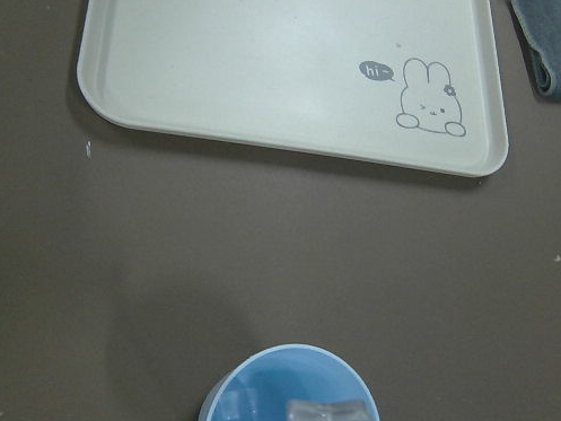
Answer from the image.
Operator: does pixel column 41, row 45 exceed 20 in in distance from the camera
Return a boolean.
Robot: False
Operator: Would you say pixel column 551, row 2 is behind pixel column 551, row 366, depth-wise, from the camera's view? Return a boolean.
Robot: True
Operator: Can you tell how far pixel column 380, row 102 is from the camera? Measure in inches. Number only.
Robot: 15.1
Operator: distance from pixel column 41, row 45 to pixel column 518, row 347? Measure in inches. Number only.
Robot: 14.4
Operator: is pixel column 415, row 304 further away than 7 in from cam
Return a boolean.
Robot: True
